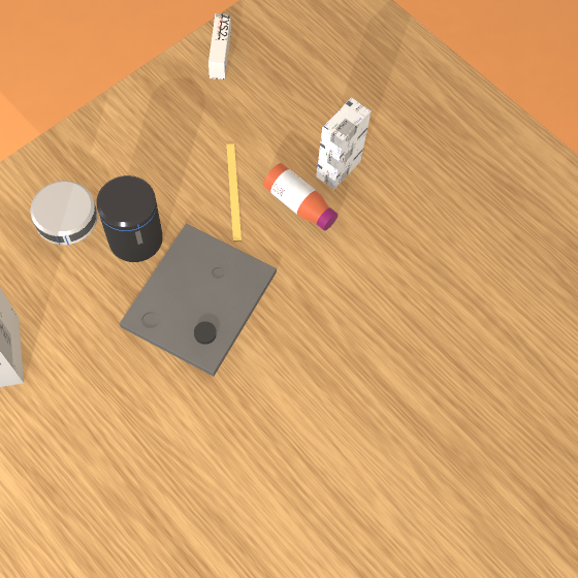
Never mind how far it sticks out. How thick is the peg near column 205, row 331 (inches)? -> 1.1 inches.
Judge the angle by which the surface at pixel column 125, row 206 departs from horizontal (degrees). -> 0 degrees.
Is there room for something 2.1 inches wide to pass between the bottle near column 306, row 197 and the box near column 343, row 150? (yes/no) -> No.
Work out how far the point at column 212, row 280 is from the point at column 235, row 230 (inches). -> 3.4 inches.
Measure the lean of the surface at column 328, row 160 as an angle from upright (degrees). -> 0 degrees.
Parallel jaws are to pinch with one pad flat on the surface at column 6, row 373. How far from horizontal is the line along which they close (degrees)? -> 0 degrees.
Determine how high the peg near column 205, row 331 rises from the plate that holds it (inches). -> 0.3 inches.
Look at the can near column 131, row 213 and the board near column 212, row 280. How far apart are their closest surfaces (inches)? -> 0.6 inches.
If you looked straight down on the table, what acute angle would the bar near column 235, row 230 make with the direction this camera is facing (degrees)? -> 10 degrees.
